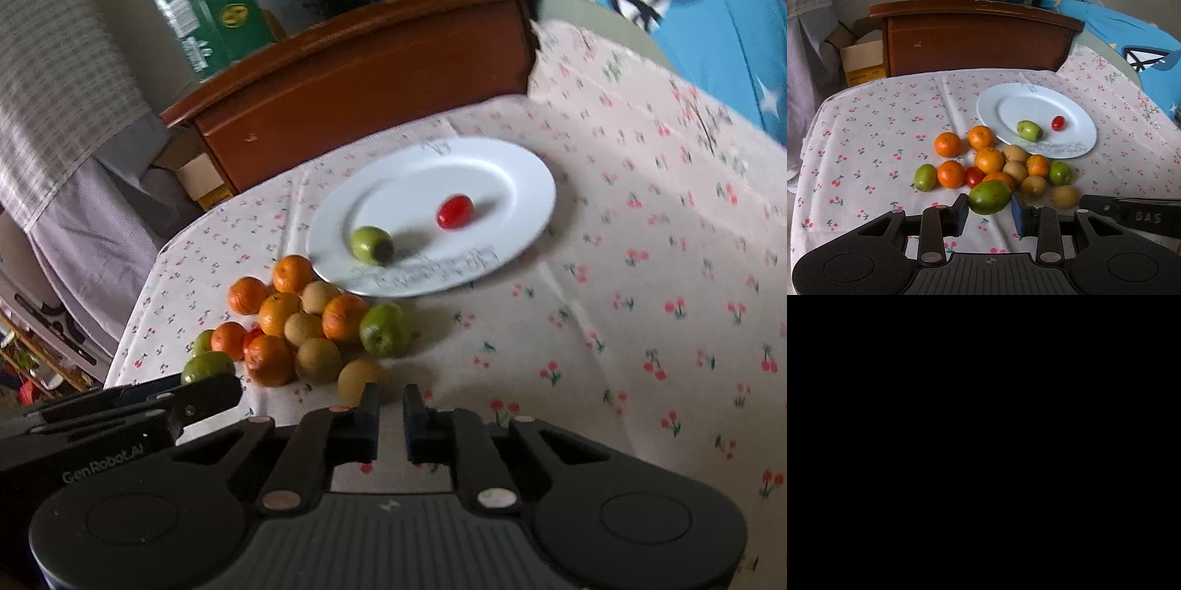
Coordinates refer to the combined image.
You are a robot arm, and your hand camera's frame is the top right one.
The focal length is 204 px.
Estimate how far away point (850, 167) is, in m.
0.206
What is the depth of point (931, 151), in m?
0.248
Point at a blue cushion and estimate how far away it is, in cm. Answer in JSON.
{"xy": [1148, 54], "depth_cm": 27.4}
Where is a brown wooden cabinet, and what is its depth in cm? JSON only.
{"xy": [974, 40], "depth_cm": 38.4}
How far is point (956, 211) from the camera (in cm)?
10.7
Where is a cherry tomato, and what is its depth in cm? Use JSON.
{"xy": [1058, 123], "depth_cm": 30.0}
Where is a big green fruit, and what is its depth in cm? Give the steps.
Location: (990, 196)
Endpoints: (981, 182), (997, 212)
Span in pixels = sqrt((997 - 981)**2 + (212 - 182)**2) = 34 px
Physical span ~ 2.5 cm
Depth = focal length * physical span / span in pixels = 204 * 2.5 / 34 = 15.0 cm
